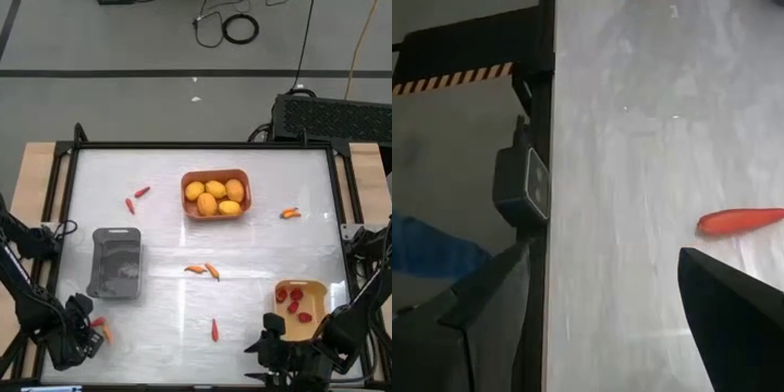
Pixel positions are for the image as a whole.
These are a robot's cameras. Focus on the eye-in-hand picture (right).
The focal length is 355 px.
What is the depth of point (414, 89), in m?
1.681
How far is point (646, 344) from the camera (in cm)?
21.7
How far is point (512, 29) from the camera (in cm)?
175.2
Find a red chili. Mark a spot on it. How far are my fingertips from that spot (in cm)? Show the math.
Where the fingertips would meet: pixel (608, 258), depth ≈ 10.9 cm
Red chili: pixel (743, 221), depth ≈ 23.3 cm
Forward = object depth - fingertip depth = 23.3 - 10.9 = 12.4 cm
Right of the fingertips ≈ 10.2 cm
Down from the fingertips ≈ -0.3 cm
Total distance = sqrt(forward^2 + right^2 + down^2) = sqrt(12.4^2 + 10.2^2 + (-0.3)^2) = 16.1 cm
